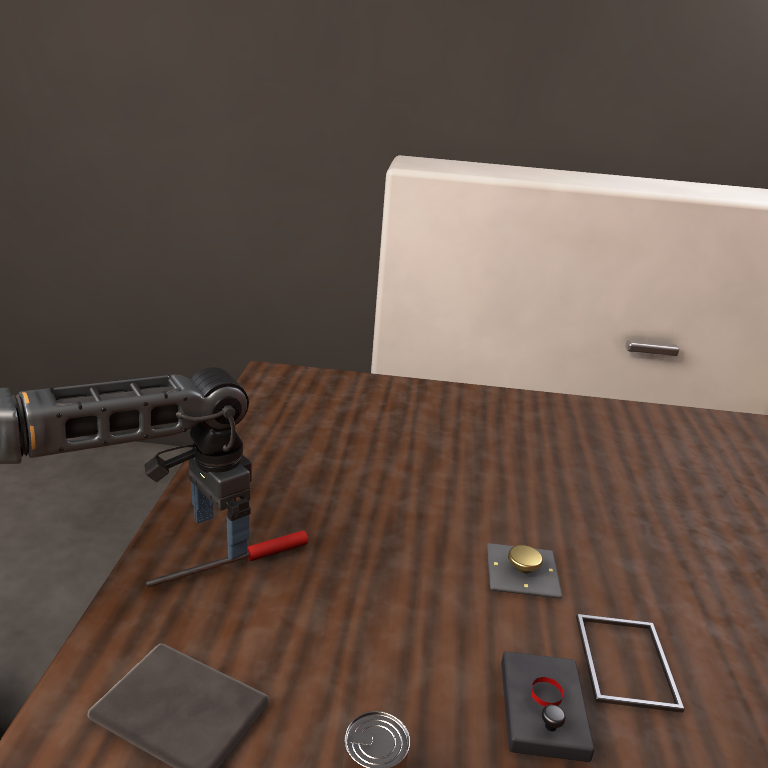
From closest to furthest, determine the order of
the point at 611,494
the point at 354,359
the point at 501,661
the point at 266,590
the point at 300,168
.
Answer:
the point at 501,661 → the point at 266,590 → the point at 611,494 → the point at 300,168 → the point at 354,359

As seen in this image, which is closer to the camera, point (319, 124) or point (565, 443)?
point (565, 443)

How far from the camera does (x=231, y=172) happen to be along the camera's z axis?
2.391m

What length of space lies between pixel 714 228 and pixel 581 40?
732 mm

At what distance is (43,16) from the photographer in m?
2.231

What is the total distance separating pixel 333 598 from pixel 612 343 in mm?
1350

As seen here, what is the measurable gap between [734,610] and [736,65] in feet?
5.794

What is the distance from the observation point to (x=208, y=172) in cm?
239.7

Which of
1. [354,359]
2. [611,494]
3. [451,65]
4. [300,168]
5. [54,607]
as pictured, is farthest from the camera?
[354,359]

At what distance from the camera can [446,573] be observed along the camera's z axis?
3.695 ft

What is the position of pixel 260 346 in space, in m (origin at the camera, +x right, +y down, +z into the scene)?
(-0.474, -0.144, 2.659)

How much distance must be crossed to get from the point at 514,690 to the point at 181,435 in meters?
2.213

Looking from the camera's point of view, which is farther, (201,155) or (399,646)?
(201,155)

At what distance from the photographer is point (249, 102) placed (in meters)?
2.290

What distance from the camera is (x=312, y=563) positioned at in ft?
3.684

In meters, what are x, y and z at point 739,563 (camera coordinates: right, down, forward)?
(0.620, 0.313, 1.209)

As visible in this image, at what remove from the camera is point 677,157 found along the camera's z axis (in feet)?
7.386

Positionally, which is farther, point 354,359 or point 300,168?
point 354,359

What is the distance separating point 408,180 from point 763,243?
3.273 ft

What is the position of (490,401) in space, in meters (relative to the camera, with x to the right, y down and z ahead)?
(0.263, 0.043, 1.713)

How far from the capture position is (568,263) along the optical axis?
1985 mm

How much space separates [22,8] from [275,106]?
33.72 inches

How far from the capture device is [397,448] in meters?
1.473
